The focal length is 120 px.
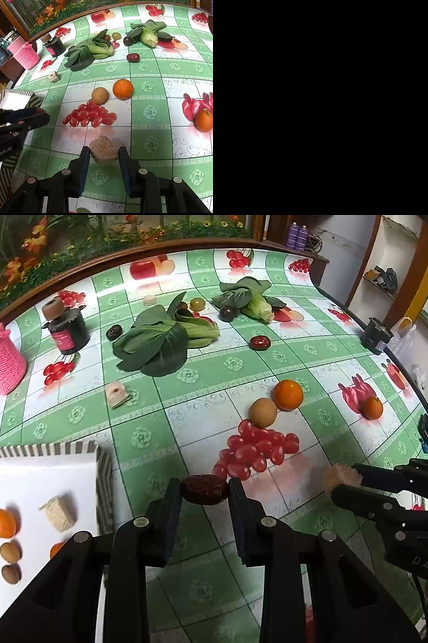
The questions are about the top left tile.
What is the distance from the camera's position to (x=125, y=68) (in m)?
0.230

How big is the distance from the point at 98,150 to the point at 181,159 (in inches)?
4.39

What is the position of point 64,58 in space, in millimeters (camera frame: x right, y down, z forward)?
(-130, -152, 332)

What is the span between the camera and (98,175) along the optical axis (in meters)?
0.140

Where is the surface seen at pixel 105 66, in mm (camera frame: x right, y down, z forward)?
(-2, -89, 249)

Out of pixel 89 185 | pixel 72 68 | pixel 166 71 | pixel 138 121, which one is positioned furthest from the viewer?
pixel 72 68

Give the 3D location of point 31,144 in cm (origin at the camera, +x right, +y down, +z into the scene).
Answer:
(-15.3, 7.4, 19.6)

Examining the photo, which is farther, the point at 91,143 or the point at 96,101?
the point at 96,101

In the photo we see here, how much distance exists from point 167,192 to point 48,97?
10.80 inches

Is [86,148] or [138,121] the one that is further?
[138,121]

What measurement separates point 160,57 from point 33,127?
10.65 inches

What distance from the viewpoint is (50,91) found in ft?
0.857

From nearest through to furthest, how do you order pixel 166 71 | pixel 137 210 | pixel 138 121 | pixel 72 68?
pixel 137 210 < pixel 138 121 < pixel 166 71 < pixel 72 68

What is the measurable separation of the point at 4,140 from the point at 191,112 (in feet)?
0.778

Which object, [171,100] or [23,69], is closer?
[171,100]

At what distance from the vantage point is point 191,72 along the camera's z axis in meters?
0.186

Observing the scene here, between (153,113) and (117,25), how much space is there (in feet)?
1.191

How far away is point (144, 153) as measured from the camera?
140 mm

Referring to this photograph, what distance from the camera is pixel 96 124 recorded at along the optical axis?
18.0cm

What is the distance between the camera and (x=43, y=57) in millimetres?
411

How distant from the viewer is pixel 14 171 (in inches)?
6.69

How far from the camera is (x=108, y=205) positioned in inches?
4.42

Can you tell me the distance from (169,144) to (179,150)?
0.054ft
